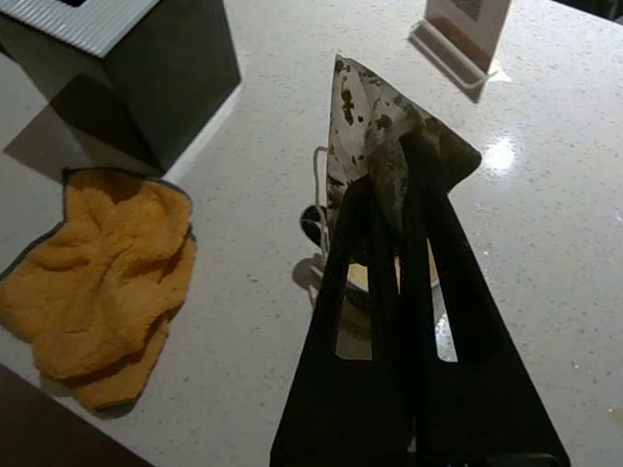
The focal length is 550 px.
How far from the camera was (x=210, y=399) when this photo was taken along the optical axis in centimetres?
43.8

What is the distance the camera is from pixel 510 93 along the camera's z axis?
0.538 metres

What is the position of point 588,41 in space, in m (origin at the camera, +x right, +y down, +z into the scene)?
(0.300, -0.208, 0.560)

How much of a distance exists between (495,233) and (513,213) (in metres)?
0.027

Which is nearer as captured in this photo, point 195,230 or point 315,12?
point 195,230

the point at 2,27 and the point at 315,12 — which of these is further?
the point at 315,12

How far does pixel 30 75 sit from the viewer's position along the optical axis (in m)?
0.497

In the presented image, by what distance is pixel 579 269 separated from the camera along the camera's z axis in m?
0.454

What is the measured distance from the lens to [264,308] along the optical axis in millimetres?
466

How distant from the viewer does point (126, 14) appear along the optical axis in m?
0.407

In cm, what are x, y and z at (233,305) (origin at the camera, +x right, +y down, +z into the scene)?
(-6.5, 6.1, 46.9)

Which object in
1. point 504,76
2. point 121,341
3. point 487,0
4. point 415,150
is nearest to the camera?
point 415,150

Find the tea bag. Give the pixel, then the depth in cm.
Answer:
[371,129], 11.2 cm

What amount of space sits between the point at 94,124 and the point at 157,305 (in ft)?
0.635

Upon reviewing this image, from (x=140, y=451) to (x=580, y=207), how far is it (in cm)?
42.1

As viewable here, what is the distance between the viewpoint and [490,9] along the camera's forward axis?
0.482m

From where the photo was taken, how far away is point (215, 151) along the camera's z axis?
1.759ft

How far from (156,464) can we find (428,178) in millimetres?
390
